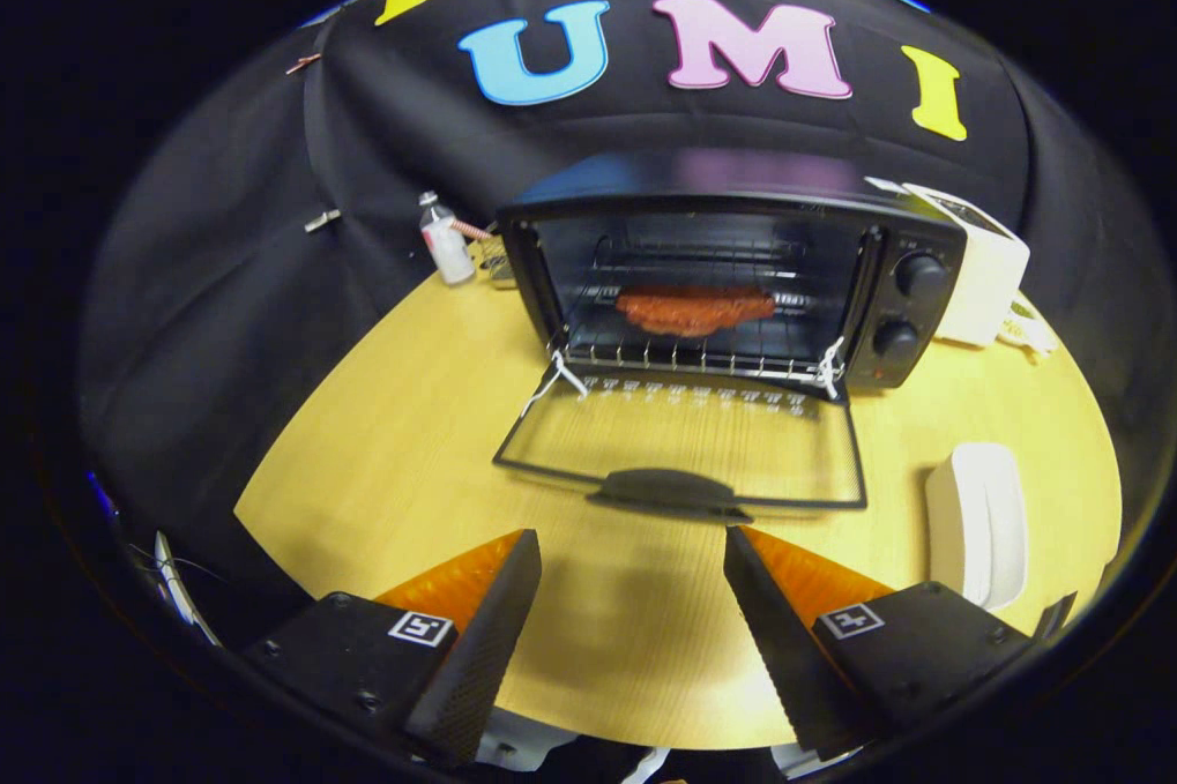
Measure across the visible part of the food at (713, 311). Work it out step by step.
Real size ≈ 12.9 cm
Edge pixels: (620, 311), (774, 311)
Size in pixels = 774 - 620 = 154 px
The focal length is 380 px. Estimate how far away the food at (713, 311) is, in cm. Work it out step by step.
Depth = focal length · real size / size in pixels = 380 · 12.9 / 154 = 31.8 cm
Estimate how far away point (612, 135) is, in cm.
59.3
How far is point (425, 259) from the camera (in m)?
0.847
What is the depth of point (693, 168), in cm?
25.9
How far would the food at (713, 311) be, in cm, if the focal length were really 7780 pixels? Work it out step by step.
Depth = focal length · real size / size in pixels = 7780 · 12.9 / 154 = 651.7 cm
